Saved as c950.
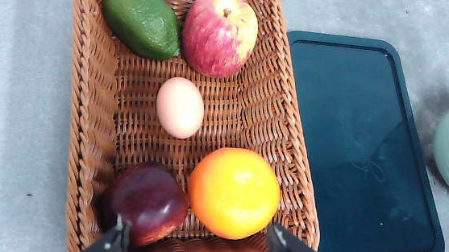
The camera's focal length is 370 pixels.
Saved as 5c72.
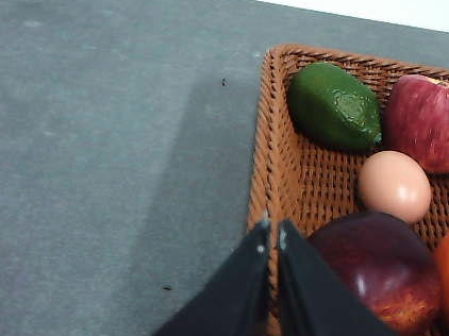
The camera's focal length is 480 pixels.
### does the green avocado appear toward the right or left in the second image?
Right.

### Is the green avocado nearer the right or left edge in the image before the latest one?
Left.

